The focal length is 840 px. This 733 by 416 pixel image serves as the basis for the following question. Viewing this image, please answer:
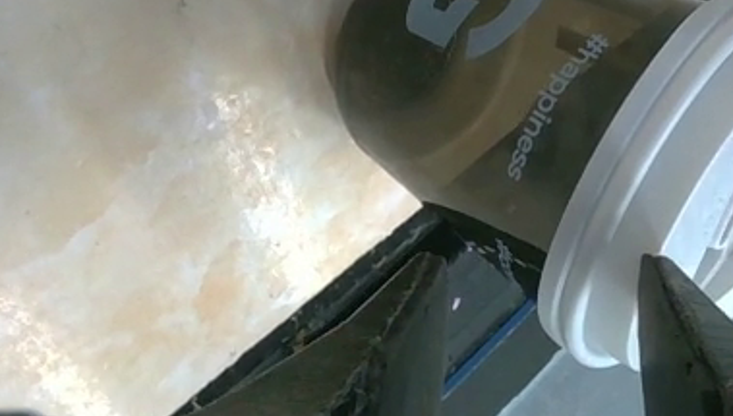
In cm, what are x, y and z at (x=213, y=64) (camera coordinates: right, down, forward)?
(-3.3, -3.2, 19.5)

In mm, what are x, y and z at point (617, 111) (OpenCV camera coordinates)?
(44, -17, 142)

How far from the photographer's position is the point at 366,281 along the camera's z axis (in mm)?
279

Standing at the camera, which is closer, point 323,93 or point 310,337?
point 323,93

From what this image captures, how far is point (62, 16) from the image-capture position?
168 mm

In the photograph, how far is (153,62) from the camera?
186mm

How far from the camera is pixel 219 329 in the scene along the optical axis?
0.24 metres

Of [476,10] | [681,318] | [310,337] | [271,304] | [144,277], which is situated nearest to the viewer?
[681,318]

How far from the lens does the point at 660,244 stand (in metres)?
0.14

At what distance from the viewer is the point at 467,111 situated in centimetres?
17.0

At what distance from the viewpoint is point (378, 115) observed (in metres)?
0.20

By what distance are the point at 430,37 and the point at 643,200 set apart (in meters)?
0.07

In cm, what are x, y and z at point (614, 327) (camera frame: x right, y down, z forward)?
(4.7, 2.3, 15.5)

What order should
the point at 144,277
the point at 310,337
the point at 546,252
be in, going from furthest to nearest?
the point at 310,337
the point at 144,277
the point at 546,252

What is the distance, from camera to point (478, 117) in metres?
0.17

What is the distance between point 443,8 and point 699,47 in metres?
0.06

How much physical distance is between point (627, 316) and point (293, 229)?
0.365 ft

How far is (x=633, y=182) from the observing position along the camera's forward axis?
0.14 metres

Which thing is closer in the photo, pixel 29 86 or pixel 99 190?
pixel 29 86

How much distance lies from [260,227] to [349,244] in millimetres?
38

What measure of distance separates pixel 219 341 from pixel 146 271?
0.04 metres

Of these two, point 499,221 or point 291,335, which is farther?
point 291,335

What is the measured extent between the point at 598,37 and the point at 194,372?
147mm
